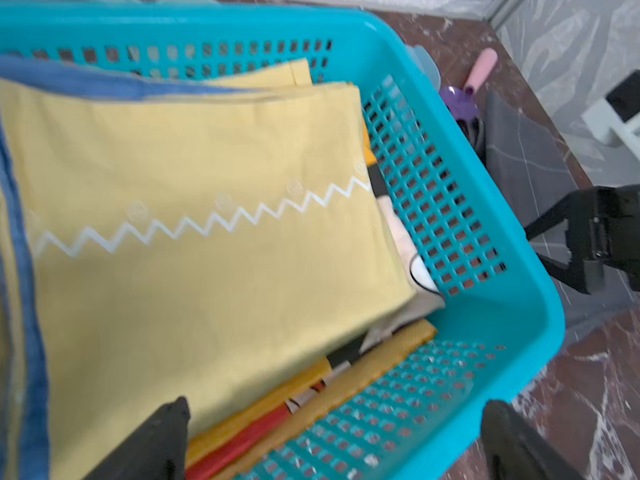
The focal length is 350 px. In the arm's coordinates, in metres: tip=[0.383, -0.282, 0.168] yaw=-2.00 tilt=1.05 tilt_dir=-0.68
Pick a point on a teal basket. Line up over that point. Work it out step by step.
Teal basket: at (342, 479)
Spot straight below the gripper: (237, 428)
Offset right in the picture: about 0.037 m
Offset up in the picture: about -0.019 m
Picture right, in the arm's axes = (cos(yaw), sin(yaw)) = (cos(-2.00), sin(-2.00)) = (-0.416, -0.909)
Picture up, in the arm's axes = (-sin(yaw), cos(yaw)) = (0.909, -0.416)
Move = offset right * picture right + offset up * picture up = 0.037 * (-0.416, -0.909) + (-0.019) * (0.909, -0.416) = (-0.033, -0.026) m
Goal = tip + move = (0.383, -0.282) + (-0.033, -0.026) = (0.350, -0.308) m
Length of the move = sqrt((-0.033)^2 + (-0.026)^2) = 0.042 m
Lined up to begin with (within 0.02 m)? 0.042 >= 0.02, so no
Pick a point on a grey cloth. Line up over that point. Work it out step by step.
Grey cloth: at (525, 163)
Spot straight below the gripper: (237, 428)
Offset right in the picture: about 0.318 m
Offset up in the picture: about 0.273 m
Picture right, in the arm's axes = (cos(yaw), sin(yaw)) = (cos(-2.00), sin(-2.00)) = (-0.416, -0.909)
Picture up, in the arm's axes = (-sin(yaw), cos(yaw)) = (0.909, -0.416)
Move = offset right * picture right + offset up * picture up = 0.318 * (-0.416, -0.909) + 0.273 * (0.909, -0.416) = (0.116, -0.403) m
Goal = tip + move = (0.383, -0.282) + (0.116, -0.403) = (0.499, -0.685) m
Length of the move = sqrt(0.116^2 + (-0.403)^2) = 0.419 m
Lined up to begin with (within 0.02 m)? 0.419 >= 0.02, so no
